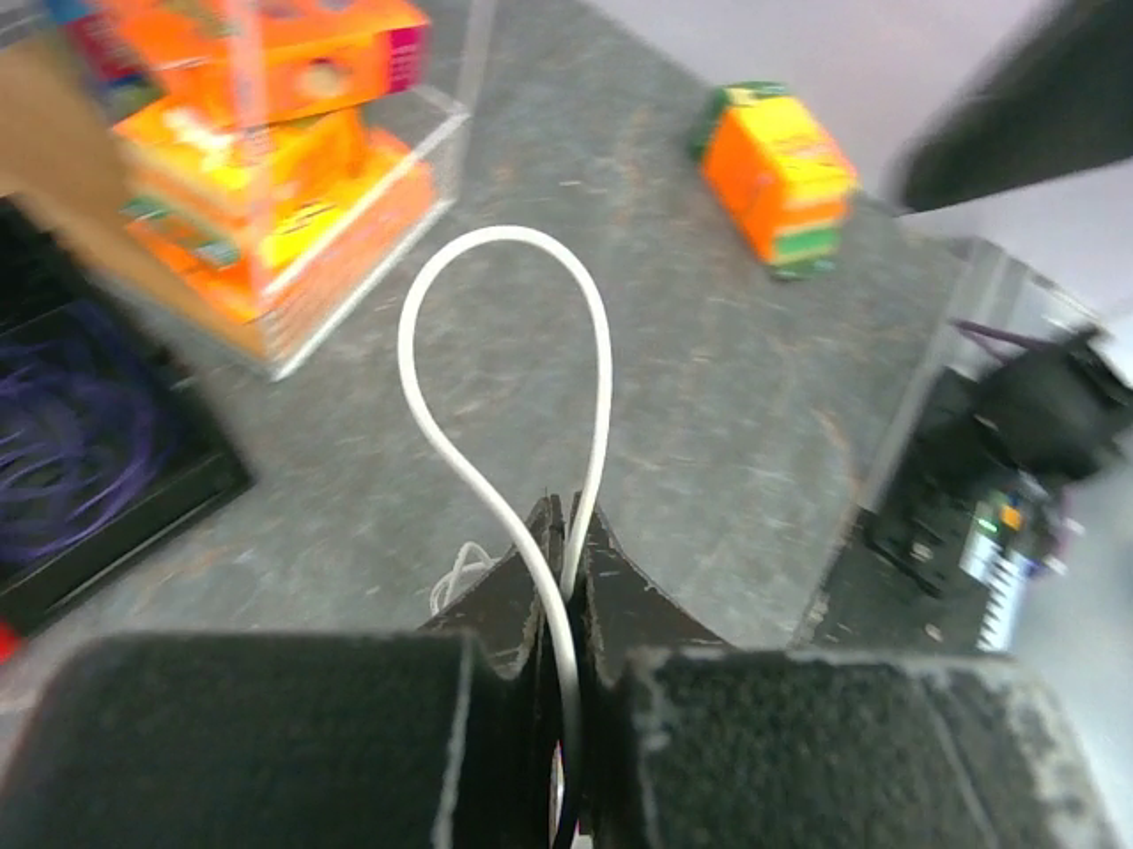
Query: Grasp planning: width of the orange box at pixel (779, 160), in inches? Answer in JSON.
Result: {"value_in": 4.1}
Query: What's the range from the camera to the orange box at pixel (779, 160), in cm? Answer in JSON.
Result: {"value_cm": 54.8}
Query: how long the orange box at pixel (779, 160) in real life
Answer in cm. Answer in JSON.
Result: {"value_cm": 17.1}
